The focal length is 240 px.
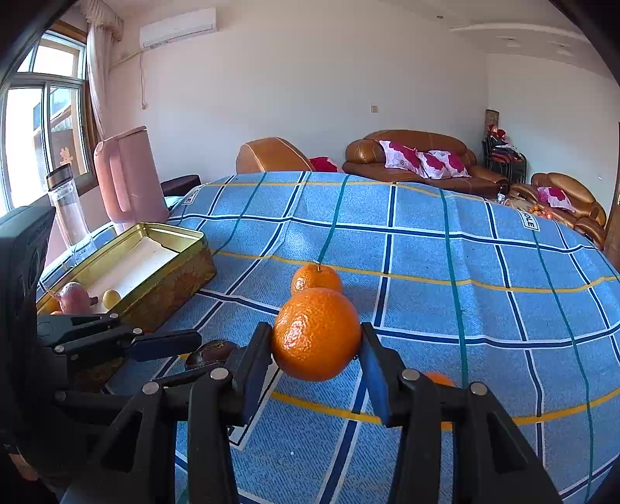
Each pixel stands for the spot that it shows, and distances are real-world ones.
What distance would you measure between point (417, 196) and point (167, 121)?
2.514 metres

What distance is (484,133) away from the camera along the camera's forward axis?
2835 millimetres

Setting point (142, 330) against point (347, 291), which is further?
point (347, 291)

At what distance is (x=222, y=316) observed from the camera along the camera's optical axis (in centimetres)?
21.3

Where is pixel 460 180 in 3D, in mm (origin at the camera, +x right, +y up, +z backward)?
(1595, 934, -2098)

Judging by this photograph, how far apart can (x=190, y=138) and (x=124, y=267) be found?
2.270 metres

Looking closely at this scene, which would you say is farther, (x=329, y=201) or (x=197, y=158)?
(x=197, y=158)

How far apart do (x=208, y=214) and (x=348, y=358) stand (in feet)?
1.265

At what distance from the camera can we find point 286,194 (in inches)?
14.71

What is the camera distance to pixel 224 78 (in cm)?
167.1

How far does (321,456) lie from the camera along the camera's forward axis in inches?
4.29

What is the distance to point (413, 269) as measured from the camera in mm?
250

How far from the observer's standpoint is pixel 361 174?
215.4 centimetres

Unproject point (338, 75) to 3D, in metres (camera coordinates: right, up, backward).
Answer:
(0.276, 2.089, -1.976)

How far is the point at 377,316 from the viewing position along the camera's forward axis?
204mm

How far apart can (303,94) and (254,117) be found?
0.578 metres

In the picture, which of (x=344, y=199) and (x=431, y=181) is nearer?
(x=344, y=199)

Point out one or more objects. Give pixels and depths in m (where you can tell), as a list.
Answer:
- blue checked cloth [426, 240]: 0.278 m
- smaller orange fruit [437, 378]
